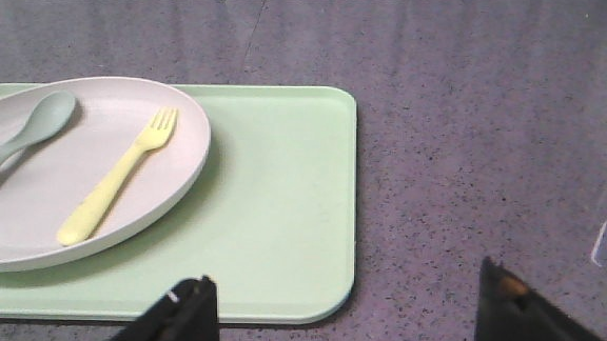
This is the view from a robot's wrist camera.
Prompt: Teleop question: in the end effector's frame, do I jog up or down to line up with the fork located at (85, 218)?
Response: down

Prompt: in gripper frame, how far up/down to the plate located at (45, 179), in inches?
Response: 3.2 down

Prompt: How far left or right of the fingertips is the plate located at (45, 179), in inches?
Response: 9.2 left

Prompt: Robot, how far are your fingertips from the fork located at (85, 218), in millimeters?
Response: 313

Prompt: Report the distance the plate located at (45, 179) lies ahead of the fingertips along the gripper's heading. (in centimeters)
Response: 28.7

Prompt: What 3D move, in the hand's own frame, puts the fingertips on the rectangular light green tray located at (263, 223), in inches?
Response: 2.2 left; 3.8 down; 9.5 forward

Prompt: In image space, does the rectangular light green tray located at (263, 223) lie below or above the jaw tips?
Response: Above

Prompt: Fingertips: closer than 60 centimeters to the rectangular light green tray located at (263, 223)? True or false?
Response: True

